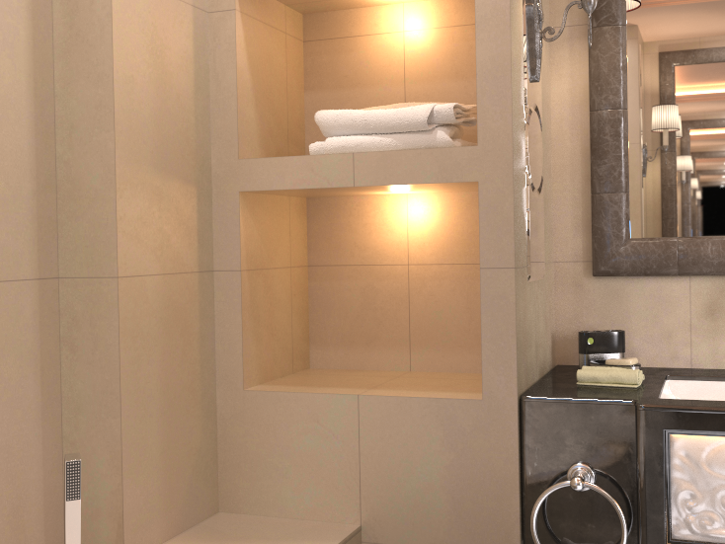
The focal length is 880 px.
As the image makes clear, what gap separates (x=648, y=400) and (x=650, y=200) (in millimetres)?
647

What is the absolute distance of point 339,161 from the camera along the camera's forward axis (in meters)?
2.06

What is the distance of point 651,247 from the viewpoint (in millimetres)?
2237

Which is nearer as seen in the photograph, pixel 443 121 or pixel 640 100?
pixel 443 121

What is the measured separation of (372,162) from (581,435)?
2.53ft

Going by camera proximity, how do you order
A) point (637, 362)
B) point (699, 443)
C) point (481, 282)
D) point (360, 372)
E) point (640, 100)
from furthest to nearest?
point (360, 372) > point (640, 100) > point (637, 362) > point (481, 282) > point (699, 443)

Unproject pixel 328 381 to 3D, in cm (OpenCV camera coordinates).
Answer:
(-9, 28, 227)

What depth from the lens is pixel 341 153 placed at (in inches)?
81.0

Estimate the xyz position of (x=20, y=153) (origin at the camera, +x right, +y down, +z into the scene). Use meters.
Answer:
(-0.69, -0.24, 1.81)

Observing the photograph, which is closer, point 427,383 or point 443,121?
point 443,121

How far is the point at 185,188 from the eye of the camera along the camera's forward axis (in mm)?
2085

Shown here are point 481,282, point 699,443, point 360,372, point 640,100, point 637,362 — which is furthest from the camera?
point 360,372

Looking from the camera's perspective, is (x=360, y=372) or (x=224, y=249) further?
(x=360, y=372)

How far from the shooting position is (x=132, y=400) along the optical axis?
1902 mm

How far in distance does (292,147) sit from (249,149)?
0.24 metres

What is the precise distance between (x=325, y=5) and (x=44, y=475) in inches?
54.5

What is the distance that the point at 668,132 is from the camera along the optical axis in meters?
2.23

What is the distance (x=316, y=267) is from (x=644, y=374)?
0.94 meters

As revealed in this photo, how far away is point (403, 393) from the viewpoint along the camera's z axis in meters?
2.06

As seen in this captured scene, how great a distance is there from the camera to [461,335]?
92.6 inches

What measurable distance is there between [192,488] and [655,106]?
1.50m

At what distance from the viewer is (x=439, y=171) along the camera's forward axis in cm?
197

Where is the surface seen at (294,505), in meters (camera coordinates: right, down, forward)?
(-0.16, 0.56, 2.14)
